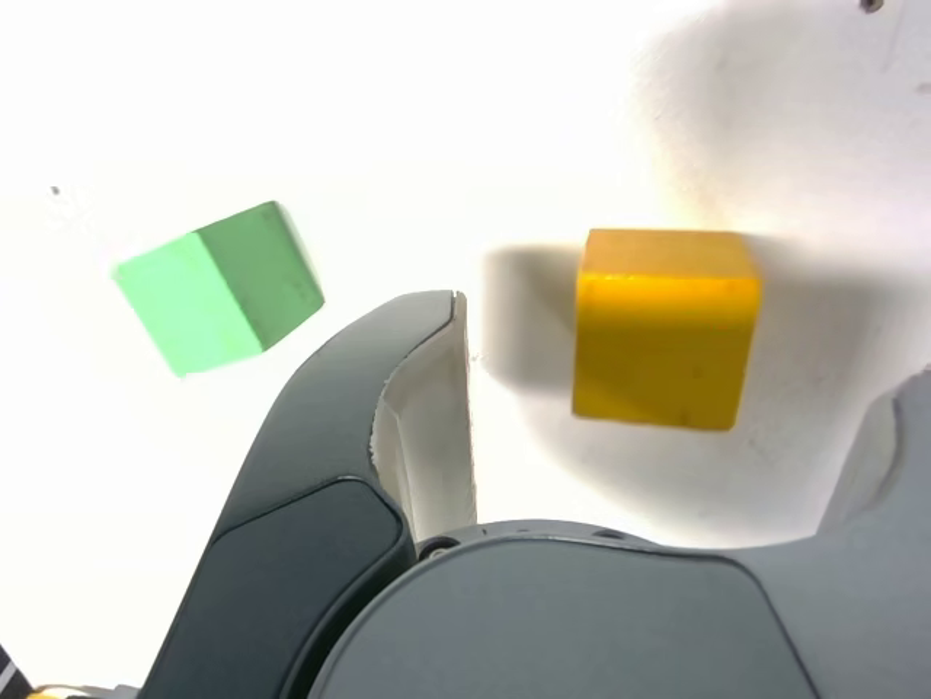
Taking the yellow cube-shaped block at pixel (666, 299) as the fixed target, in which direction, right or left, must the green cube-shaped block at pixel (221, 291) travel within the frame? right
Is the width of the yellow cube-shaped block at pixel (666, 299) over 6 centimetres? no
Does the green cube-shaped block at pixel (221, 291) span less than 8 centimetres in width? yes
